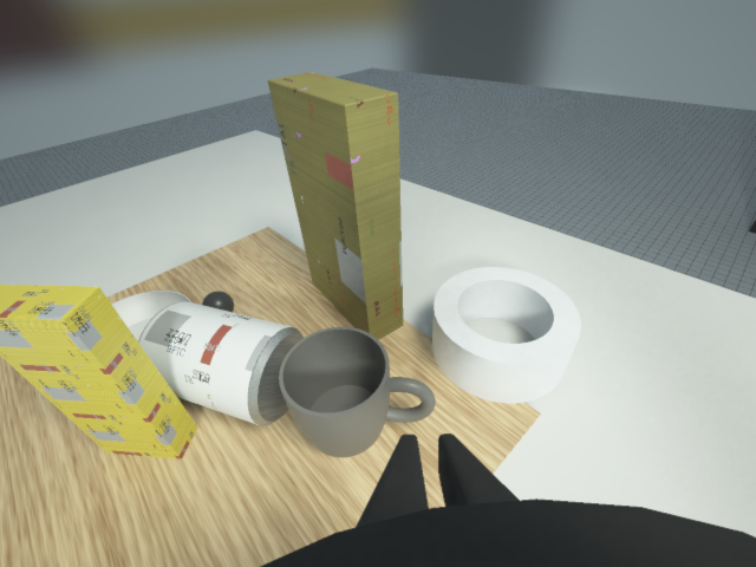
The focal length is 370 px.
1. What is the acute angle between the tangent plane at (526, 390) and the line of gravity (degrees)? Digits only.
0
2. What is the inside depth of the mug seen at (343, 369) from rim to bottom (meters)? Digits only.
0.061
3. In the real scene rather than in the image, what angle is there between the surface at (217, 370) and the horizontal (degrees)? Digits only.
43
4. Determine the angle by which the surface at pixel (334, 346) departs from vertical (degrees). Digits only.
2
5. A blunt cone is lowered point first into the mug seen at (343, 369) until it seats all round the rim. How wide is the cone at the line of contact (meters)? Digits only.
0.069
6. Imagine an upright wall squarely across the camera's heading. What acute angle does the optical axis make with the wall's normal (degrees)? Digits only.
39
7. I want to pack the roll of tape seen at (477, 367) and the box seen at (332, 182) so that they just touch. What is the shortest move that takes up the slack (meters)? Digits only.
0.031
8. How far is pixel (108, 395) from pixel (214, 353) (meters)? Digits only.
0.062
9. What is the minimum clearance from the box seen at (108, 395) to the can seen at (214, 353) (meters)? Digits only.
0.005
